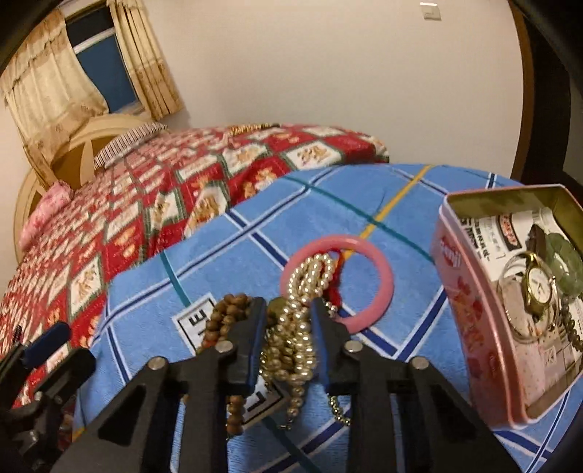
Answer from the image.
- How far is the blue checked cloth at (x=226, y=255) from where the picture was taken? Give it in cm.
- I'd say 18.2 centimeters.
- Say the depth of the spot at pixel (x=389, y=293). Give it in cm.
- Around 13.1 centimeters.
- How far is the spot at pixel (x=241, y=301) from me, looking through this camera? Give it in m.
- 0.134 meters or so.
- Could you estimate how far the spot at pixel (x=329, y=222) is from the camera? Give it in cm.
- It's about 18.5 centimeters away.
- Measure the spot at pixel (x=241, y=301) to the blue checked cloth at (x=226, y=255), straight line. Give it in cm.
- Looks like 6.0 centimeters.
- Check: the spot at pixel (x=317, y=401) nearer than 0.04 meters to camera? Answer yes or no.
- no
